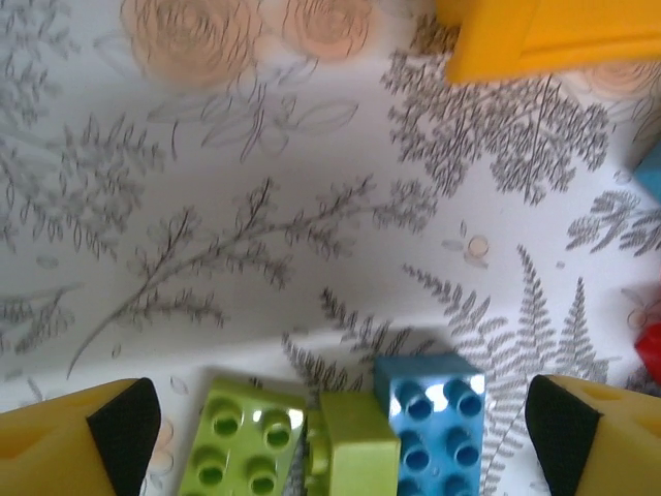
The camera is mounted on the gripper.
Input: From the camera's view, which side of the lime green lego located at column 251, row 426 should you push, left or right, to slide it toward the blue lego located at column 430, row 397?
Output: left
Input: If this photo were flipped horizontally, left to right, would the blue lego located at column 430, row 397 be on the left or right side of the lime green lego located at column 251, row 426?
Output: left
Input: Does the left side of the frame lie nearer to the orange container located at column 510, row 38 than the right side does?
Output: no
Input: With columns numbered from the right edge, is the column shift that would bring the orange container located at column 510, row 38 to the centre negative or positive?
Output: positive
